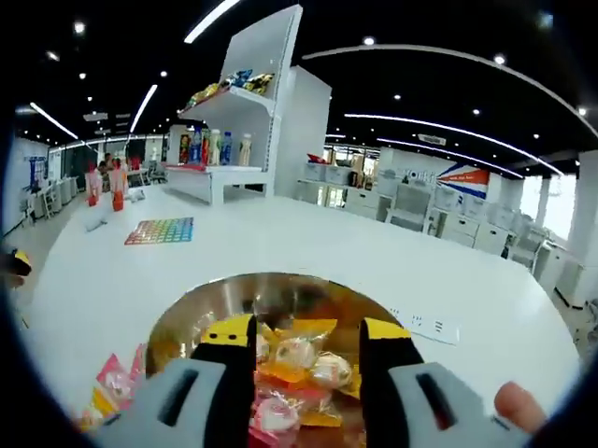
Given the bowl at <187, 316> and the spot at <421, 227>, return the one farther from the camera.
The spot at <421, 227>

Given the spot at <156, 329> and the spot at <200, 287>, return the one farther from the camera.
The spot at <200, 287>

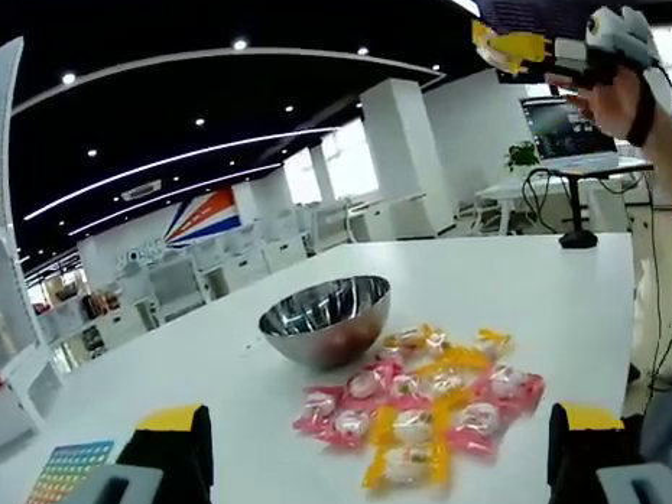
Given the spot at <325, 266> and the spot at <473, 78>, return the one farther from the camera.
The spot at <473, 78>

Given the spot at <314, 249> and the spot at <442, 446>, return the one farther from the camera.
The spot at <314, 249>

